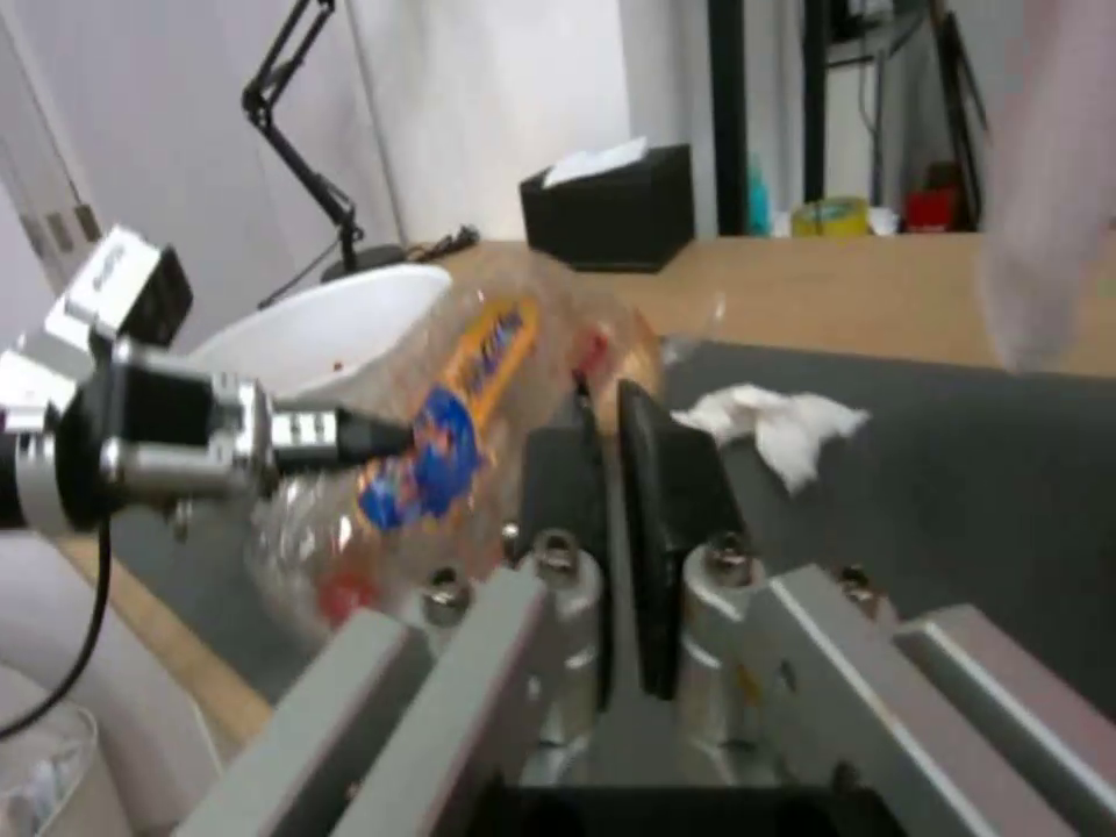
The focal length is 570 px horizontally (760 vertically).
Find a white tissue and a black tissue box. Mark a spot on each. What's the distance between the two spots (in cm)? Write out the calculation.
White tissue: at (582, 164), depth ≈ 74.8 cm
Black tissue box: at (622, 219), depth ≈ 71.8 cm
Difference in the image plane ≈ 7.9 cm
Depth difference = 74.8 - 71.8 = 3.0 cm
Distance = √(difference in the image plane² + depth difference²) = √(7.9² + 3.0²) = 8.5 cm
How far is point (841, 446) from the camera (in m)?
0.371
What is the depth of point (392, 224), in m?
1.190
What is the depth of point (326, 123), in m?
1.132
